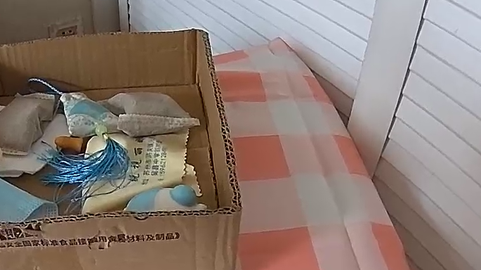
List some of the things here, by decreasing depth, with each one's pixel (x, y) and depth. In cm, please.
- gray pouch: [140, 114], 39.0 cm
- blue tassel: [112, 163], 36.9 cm
- light blue toy: [180, 197], 29.8 cm

